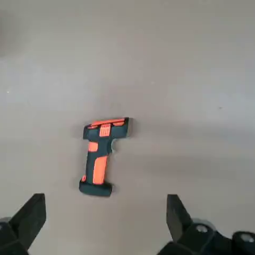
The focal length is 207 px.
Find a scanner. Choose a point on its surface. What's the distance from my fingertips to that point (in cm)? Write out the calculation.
Where the fingertips would meet: pixel (107, 197), depth ≈ 15.6 cm
Scanner: pixel (101, 155), depth ≈ 46.2 cm
Ahead = object depth − fingertip depth = 46.2 − 15.6 = 30.6 cm
Right of the fingertips ≈ -2.9 cm
Down from the fingertips ≈ 0.6 cm
Distance = √(ahead² + right² + down²) = √(30.6² + (-2.9)² + 0.6²) = 30.7 cm
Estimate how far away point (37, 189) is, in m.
0.517
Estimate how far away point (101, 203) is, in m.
0.519
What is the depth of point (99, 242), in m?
0.527
